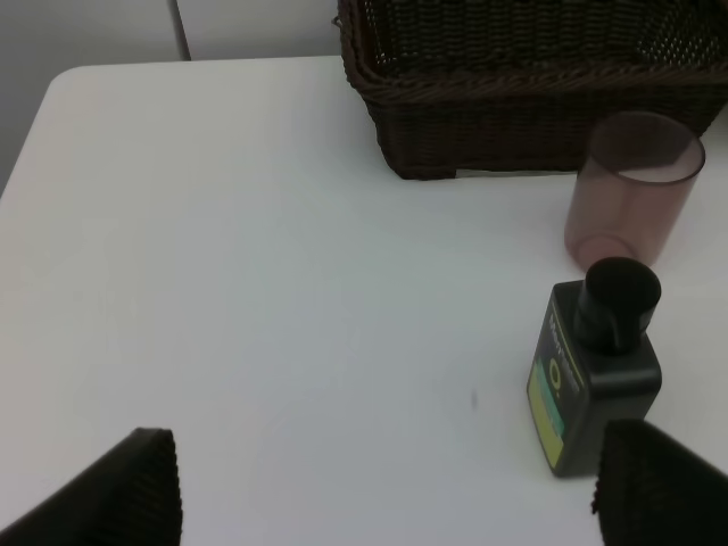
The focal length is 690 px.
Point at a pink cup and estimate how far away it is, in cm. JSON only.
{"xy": [631, 188], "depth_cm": 40.8}
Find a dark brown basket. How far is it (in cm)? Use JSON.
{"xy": [535, 102], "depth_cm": 47.7}
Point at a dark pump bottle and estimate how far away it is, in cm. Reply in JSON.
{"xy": [595, 380], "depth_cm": 31.3}
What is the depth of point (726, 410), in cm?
41.2
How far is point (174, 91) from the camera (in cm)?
63.2
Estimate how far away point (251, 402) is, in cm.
42.1
